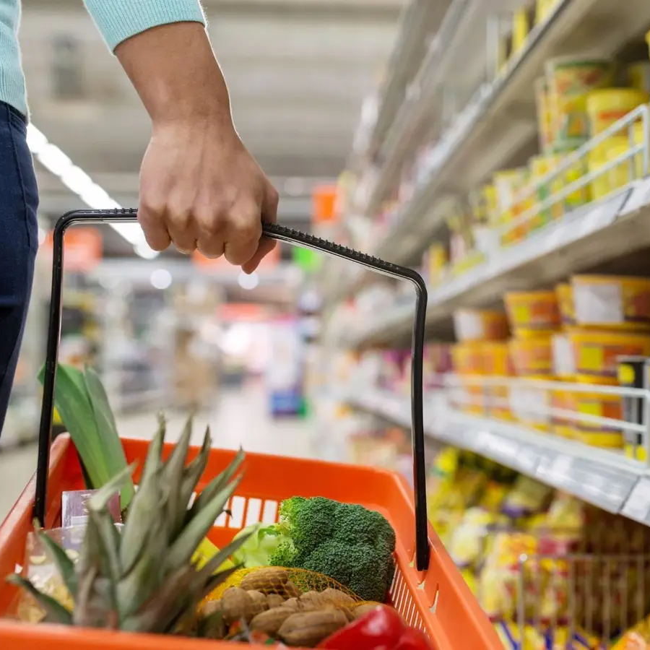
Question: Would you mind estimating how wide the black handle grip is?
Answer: approximately 0.354m

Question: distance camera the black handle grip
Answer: approximately 1.132m

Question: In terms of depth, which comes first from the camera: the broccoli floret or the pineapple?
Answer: the pineapple

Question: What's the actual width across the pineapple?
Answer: approximately 0.115m

